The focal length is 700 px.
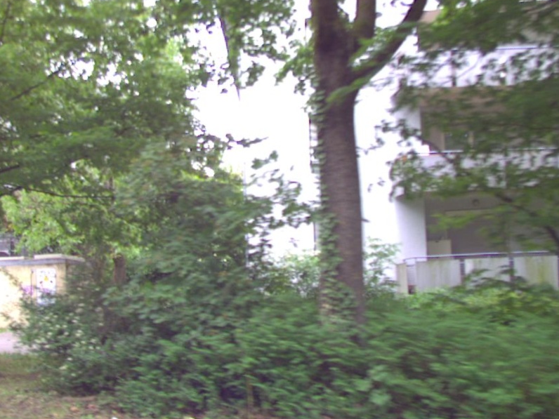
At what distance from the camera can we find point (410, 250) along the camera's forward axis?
20.5m

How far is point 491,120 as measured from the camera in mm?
7288

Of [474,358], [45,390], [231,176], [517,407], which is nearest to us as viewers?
[517,407]

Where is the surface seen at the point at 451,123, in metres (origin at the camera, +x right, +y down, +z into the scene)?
(1.71, -0.83, 7.45)

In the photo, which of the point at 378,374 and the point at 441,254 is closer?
the point at 378,374

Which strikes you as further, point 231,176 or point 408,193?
point 408,193

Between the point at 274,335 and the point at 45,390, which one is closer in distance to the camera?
the point at 274,335

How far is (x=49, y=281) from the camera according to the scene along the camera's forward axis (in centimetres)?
2621

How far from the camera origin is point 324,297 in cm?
648

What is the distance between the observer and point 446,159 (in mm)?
8334

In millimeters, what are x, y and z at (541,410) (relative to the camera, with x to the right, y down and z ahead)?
(1837, 1386, 5071)

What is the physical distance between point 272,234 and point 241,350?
147 centimetres

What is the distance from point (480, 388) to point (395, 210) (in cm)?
1540

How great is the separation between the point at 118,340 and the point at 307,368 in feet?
8.41

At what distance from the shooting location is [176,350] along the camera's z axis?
6.89m

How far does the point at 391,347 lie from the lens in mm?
6016

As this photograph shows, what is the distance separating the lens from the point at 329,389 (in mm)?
6229

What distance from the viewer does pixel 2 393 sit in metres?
9.90

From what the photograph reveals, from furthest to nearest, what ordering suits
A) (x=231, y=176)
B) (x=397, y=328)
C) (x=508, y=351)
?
(x=231, y=176) → (x=397, y=328) → (x=508, y=351)

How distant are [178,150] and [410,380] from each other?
4160 millimetres

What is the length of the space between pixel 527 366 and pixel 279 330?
2123 mm

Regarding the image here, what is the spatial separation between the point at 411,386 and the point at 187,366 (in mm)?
2337

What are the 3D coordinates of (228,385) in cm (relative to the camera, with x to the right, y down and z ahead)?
(-48, 163, 656)
